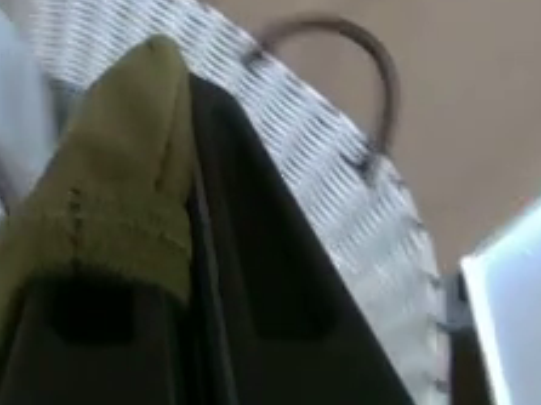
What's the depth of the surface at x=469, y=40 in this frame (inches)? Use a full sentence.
The camera sees the surface at x=469, y=40 at a depth of 35.3 inches.
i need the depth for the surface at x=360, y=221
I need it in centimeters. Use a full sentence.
Measured from the camera, the surface at x=360, y=221 is 66.9 centimeters away.
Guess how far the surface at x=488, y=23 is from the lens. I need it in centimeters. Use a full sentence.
The depth of the surface at x=488, y=23 is 88.1 centimeters.
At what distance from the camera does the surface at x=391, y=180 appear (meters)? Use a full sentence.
In camera coordinates, the surface at x=391, y=180 has a depth of 0.645 meters.
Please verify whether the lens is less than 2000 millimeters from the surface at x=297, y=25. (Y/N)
Y.
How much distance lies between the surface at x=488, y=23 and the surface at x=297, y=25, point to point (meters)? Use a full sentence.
A straight line from the surface at x=488, y=23 to the surface at x=297, y=25 would be 0.201 meters long.
